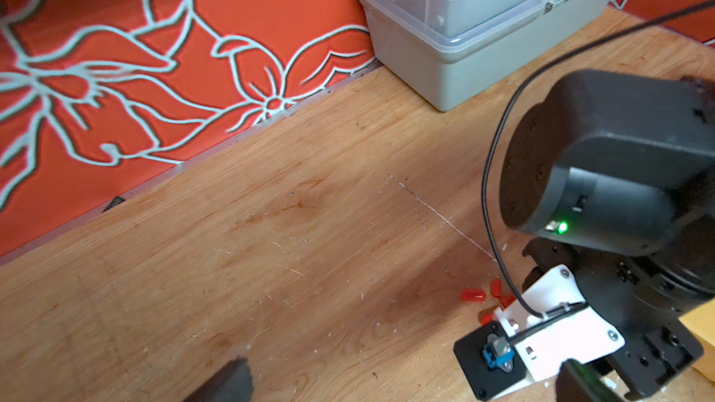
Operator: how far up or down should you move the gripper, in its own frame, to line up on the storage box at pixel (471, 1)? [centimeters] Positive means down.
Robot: -12
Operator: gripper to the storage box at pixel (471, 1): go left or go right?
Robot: right
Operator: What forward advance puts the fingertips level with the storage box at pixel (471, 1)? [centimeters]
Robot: 34
